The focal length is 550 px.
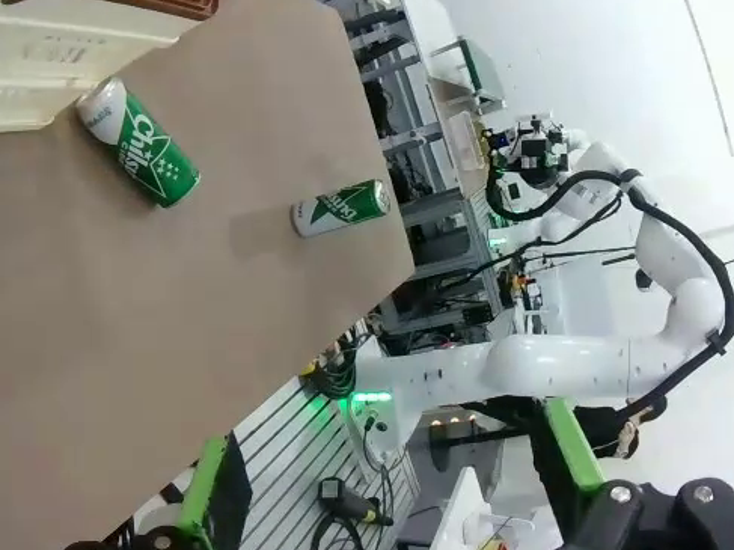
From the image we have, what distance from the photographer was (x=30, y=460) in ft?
1.170

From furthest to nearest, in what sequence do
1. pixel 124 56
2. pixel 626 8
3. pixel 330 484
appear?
pixel 626 8, pixel 330 484, pixel 124 56

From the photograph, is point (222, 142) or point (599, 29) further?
point (599, 29)

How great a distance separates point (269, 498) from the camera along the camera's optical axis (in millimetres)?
803

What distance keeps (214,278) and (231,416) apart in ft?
0.565

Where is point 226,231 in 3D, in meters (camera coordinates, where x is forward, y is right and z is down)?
(0.709, -0.186, -0.058)

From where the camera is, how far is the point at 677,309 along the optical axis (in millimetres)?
901

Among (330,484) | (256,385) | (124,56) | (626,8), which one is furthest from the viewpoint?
(626,8)

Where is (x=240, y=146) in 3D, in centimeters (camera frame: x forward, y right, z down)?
(78.8, -18.9, -19.1)

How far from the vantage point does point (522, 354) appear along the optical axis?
0.949 meters

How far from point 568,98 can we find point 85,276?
3533 millimetres

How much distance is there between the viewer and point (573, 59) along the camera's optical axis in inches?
129.13

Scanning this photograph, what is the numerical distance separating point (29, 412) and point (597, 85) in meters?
3.691

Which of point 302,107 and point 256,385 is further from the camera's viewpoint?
point 302,107

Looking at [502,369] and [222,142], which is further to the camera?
[502,369]

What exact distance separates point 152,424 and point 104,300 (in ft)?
0.429

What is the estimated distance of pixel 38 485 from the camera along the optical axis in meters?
0.355

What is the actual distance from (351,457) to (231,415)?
46.2 centimetres

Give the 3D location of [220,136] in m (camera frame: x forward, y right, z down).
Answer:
(0.739, -0.207, -0.196)

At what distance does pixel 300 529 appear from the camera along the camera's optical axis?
33.29 inches

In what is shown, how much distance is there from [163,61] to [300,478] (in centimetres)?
68.0

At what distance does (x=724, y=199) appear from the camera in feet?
10.464

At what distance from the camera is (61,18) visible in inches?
9.93
